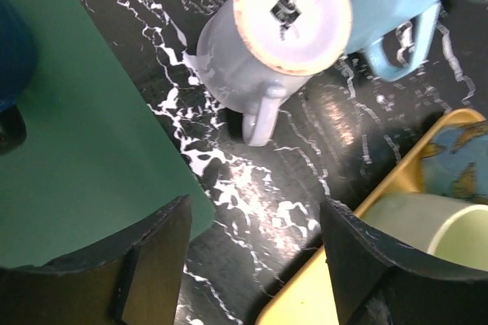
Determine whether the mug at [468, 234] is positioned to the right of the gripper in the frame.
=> Yes.
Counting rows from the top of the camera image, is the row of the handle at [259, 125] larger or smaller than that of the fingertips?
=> Smaller.
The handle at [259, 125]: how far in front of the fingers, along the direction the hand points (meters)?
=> Around 0.074 m.
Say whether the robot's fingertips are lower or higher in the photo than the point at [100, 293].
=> Higher.
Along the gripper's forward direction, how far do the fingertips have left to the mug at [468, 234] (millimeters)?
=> Around 41 mm.
